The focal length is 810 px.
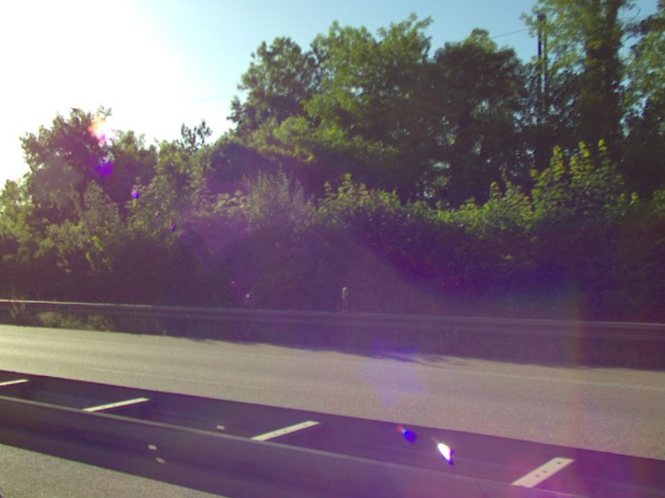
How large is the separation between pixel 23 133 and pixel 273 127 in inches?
717

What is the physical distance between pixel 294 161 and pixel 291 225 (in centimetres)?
1665

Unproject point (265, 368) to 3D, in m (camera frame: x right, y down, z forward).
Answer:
(-1.22, 2.10, 14.52)

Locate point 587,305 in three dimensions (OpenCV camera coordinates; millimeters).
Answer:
(5272, 1156, 18017)

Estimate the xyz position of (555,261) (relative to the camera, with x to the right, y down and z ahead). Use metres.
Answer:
(4.82, 0.28, 18.78)

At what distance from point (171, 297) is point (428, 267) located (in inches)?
327

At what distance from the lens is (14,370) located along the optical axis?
14.0m

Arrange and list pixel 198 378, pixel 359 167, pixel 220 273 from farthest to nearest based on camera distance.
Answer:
pixel 359 167 > pixel 220 273 > pixel 198 378

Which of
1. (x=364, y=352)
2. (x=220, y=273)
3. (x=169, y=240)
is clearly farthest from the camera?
(x=169, y=240)

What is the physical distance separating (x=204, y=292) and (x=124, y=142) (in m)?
26.5

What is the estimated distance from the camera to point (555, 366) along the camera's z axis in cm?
1504

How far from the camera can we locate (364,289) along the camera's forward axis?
69.1 ft

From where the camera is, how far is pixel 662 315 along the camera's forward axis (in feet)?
56.7

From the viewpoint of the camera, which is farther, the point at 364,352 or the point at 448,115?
the point at 448,115

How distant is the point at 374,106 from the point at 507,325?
25010mm

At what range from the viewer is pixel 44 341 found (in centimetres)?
2028

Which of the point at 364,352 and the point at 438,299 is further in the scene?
the point at 438,299

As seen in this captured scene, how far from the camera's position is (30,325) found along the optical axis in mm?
25199

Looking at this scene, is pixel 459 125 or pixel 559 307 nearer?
pixel 559 307

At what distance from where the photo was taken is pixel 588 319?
18.0 metres

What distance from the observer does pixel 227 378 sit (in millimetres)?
13011

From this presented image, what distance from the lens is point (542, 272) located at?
18.6 metres

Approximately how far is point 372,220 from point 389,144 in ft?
62.3
